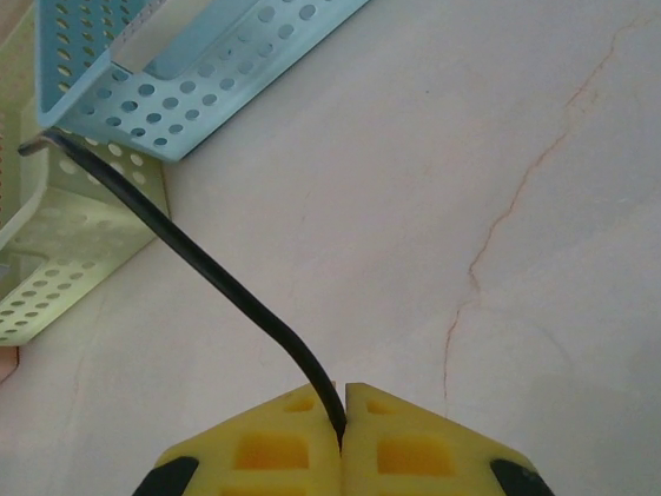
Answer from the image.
[INFO] spatial distance the surface at (358, 342) to the surface at (478, 329) (centimetres): 5
[INFO] depth to the surface at (445, 110) (centimetres): 20
[INFO] the surface at (103, 428) distance from viewpoint (centimetres): 29
[INFO] nearer item, the surface at (433, 147) vs the surface at (478, 329): surface at (478, 329)
[INFO] farther of the surface at (358, 342) and the surface at (193, 225): surface at (193, 225)
[INFO] dist the surface at (193, 225) to the surface at (433, 147) (centimetres): 16
